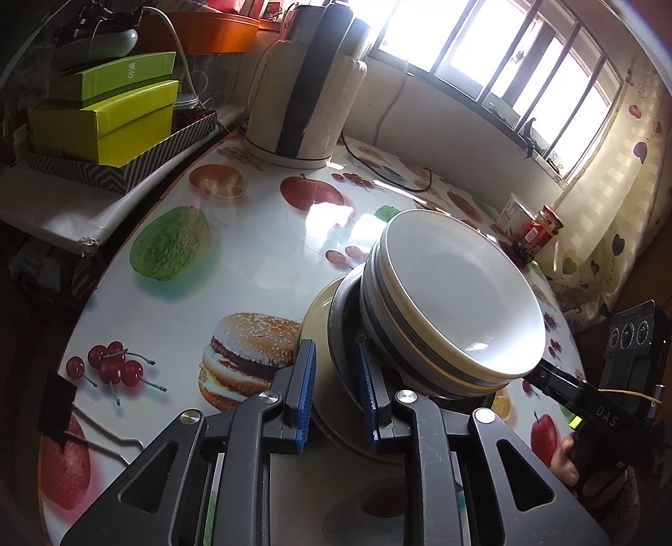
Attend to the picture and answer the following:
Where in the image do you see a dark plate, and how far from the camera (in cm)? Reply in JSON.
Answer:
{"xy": [342, 318], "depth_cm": 12.5}

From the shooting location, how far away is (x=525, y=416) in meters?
0.206

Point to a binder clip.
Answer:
(58, 398)

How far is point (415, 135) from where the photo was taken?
522 millimetres

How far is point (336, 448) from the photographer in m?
0.144

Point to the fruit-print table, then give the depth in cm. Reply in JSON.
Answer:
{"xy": [251, 261], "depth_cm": 21.3}

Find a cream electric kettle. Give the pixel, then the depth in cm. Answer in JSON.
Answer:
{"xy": [303, 92], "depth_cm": 24.7}

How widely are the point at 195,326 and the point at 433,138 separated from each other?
62.2 cm

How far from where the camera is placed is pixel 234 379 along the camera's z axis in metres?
0.151

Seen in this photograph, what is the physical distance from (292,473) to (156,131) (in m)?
0.410

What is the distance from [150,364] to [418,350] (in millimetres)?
161

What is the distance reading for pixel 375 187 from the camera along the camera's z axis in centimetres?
38.3

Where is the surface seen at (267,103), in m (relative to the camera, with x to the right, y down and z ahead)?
(-0.086, -0.233, 0.270)

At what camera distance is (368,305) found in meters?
0.110

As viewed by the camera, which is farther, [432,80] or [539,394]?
[432,80]

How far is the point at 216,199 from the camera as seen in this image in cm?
24.2

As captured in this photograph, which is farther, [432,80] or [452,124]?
[452,124]

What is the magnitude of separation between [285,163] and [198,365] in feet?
0.925

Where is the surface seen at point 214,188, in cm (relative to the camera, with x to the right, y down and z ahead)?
(-13.3, -10.3, 25.2)

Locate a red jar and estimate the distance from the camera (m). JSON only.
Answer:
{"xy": [529, 227], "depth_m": 0.434}

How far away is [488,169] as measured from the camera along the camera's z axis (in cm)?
55.4

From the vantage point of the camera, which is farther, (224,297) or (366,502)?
(224,297)
